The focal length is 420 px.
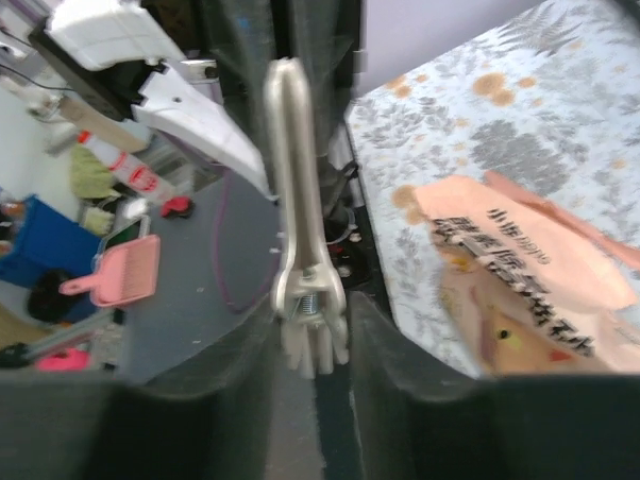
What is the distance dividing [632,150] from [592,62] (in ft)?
0.530

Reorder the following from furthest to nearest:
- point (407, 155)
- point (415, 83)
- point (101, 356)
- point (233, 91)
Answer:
1. point (101, 356)
2. point (415, 83)
3. point (407, 155)
4. point (233, 91)

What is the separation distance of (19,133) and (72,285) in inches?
83.58

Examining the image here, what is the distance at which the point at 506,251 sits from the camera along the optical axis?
324 millimetres

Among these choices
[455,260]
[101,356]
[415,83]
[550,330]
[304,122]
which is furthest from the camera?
[101,356]

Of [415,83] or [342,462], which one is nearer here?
[342,462]

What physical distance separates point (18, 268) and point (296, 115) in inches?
93.65

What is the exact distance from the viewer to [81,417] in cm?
3.2

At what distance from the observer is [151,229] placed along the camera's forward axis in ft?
2.907

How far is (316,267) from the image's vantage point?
0.445 ft

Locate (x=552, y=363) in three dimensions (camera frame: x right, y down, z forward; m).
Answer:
(0.176, 0.094, 0.312)

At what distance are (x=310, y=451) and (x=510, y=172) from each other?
0.430m

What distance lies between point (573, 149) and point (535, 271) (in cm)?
28.7

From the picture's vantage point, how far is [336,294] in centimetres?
13.7

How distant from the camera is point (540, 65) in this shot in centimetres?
60.4

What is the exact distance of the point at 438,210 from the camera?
1.198 ft

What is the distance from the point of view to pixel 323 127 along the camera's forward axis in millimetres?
126

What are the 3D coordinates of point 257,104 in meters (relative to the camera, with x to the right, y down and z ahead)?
(-0.019, -0.041, 0.126)

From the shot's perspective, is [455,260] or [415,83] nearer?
[455,260]

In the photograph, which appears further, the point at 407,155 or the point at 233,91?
the point at 407,155

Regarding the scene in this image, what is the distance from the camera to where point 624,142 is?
0.489 m

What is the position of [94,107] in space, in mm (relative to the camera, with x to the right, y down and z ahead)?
(-265, -155, 489)

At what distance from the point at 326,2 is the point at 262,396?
0.115m
